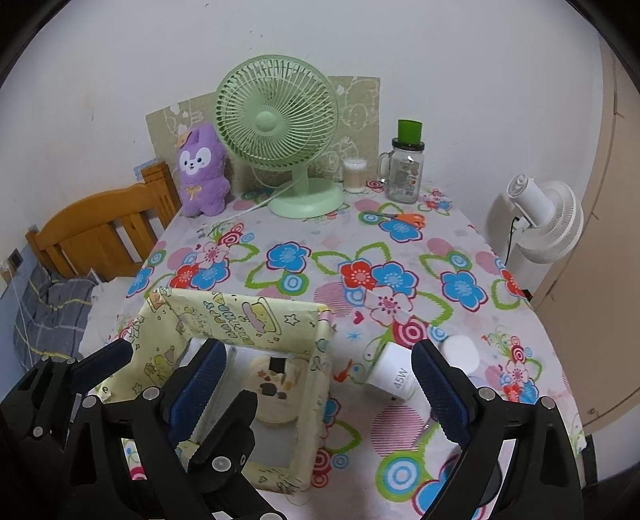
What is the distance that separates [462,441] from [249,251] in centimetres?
41.7

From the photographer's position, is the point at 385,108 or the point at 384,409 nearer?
the point at 384,409

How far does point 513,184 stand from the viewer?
524 millimetres

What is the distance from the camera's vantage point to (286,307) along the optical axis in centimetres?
21.2

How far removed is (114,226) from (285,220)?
642 millimetres

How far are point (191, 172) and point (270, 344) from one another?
446 mm

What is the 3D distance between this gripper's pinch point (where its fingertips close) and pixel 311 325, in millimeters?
93

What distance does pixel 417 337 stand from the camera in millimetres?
281

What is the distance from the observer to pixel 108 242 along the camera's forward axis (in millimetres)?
627

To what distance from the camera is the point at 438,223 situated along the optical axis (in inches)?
18.01

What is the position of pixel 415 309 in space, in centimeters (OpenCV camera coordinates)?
(13.1, 4.7, 31.3)

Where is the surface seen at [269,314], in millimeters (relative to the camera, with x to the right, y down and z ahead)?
(-44, 37, 220)

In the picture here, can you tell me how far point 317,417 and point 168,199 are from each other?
65.1cm

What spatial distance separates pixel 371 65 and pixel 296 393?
0.647 meters

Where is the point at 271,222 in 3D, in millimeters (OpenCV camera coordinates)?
(-95, -105, 491)

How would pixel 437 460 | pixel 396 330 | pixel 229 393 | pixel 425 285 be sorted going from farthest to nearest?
1. pixel 425 285
2. pixel 396 330
3. pixel 229 393
4. pixel 437 460

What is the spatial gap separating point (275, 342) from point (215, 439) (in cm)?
17.3

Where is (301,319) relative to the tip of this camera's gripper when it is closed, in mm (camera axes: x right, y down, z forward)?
(-15, 4, 89)

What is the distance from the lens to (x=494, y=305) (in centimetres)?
30.2

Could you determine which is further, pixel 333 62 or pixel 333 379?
pixel 333 62

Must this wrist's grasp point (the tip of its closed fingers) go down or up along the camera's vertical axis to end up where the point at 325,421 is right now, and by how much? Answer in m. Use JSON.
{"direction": "down", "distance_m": 0.114}

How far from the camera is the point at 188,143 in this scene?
46.6cm

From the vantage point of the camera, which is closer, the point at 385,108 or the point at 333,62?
the point at 333,62

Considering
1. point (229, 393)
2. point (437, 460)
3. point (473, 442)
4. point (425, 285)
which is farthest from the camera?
point (425, 285)

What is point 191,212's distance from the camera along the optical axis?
0.529 metres

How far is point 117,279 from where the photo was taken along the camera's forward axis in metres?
0.492

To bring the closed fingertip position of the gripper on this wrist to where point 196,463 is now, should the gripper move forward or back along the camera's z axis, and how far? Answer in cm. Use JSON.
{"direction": "back", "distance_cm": 7.0}
